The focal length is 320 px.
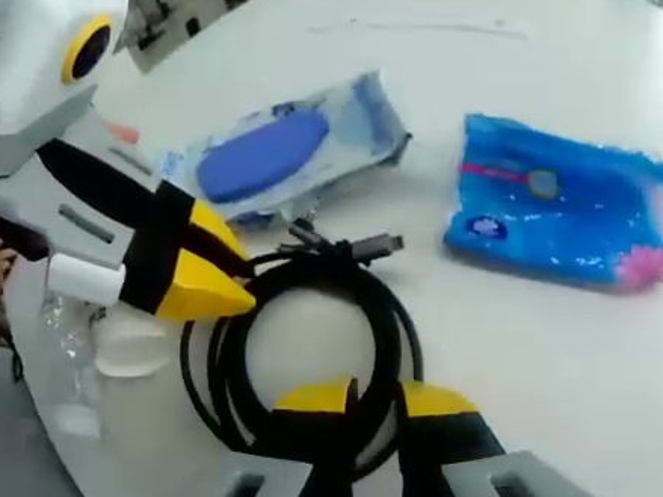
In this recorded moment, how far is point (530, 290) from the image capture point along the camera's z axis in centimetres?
12.9

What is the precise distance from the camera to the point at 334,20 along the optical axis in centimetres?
39.4

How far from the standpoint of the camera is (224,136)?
260mm

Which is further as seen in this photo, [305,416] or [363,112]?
[363,112]

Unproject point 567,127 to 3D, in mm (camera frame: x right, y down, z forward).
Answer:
(167, -88, 173)

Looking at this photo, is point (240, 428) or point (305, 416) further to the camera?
point (240, 428)

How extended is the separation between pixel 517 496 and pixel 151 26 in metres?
5.677

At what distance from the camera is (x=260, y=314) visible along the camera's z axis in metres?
0.165

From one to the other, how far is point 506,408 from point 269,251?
148 millimetres

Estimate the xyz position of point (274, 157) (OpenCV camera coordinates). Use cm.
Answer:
(-4.0, -6.1, 21.0)

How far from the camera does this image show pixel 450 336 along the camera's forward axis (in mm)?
132

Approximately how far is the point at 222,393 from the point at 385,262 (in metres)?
0.106

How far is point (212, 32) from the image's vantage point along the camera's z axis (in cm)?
60.1

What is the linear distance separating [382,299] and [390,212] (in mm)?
56

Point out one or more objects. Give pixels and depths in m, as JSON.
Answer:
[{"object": "broad white round table", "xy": [591, 80], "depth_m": 0.194}]

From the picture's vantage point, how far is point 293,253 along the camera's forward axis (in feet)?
0.538

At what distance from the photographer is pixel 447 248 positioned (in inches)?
6.09
